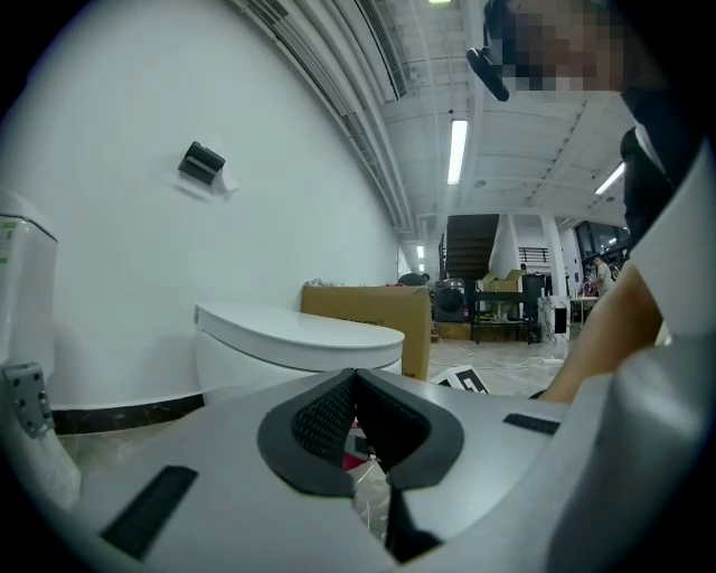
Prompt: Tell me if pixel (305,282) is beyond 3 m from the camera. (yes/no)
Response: no

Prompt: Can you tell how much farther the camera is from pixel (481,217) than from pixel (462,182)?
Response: 0.69 m

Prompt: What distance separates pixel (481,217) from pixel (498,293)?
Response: 1.91 m

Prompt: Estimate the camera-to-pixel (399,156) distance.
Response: 2.16 m

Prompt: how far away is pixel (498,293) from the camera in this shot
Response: 2.23 m

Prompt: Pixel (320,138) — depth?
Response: 1.23 m

